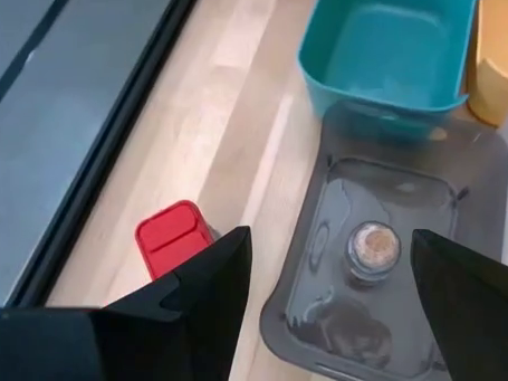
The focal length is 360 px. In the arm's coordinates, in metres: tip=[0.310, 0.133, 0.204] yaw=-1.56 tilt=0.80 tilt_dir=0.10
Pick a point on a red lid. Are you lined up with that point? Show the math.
Red lid: at (173, 236)
Spot straight below the gripper: (326, 317)
Gap right in the image ≈ -0.104 m
Gap up in the image ≈ 0.045 m
Image right, in the arm's axes = (cos(yaw), sin(yaw)) = (cos(-1.56), sin(-1.56)) = (0.011, -1.000)
Image up, in the arm's axes = (-sin(yaw), cos(yaw)) = (1.000, 0.011)
Move = gap right * image right + gap up * image up = -0.104 * (0.011, -1.000) + 0.045 * (1.000, 0.011) = (0.044, 0.104) m
New position = tip + move = (0.310, 0.133) + (0.044, 0.104) = (0.354, 0.237) m
Distance to move = sqrt(0.044^2 + 0.104^2) = 0.113 m
Lined up (within 0.02 m)? 0.113 >= 0.02, so no
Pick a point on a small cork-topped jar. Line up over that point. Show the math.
Small cork-topped jar: at (374, 243)
Spot straight below the gripper: (326, 317)
Gap right in the image ≈ 0.036 m
Gap up in the image ≈ 0.044 m
Image right, in the arm's axes = (cos(yaw), sin(yaw)) = (cos(-1.56), sin(-1.56)) = (0.011, -1.000)
Image up, in the arm's axes = (-sin(yaw), cos(yaw)) = (1.000, 0.011)
Move = gap right * image right + gap up * image up = 0.036 * (0.011, -1.000) + 0.044 * (1.000, 0.011) = (0.044, -0.036) m
New position = tip + move = (0.310, 0.133) + (0.044, -0.036) = (0.354, 0.097) m
Distance to move = sqrt(0.044^2 + (-0.036)^2) = 0.057 m
Lined up to begin with (within 0.02 m)? 0.057 >= 0.02, so no
